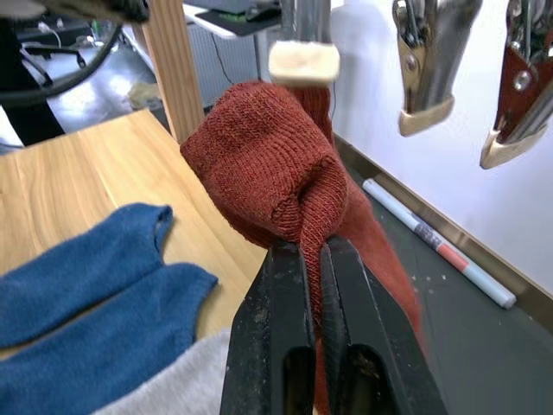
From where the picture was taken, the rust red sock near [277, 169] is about nine centimetres away.
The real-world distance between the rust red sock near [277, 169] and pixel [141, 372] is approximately twenty-one centimetres.
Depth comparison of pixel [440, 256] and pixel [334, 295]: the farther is pixel [440, 256].
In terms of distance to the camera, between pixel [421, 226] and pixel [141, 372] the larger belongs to pixel [421, 226].
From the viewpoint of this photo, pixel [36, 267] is thirty centimetres away.
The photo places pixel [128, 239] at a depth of thirty-two centimetres.
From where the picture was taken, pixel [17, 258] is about thirty-two centimetres away.
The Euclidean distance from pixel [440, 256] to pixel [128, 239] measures one hundred three centimetres.
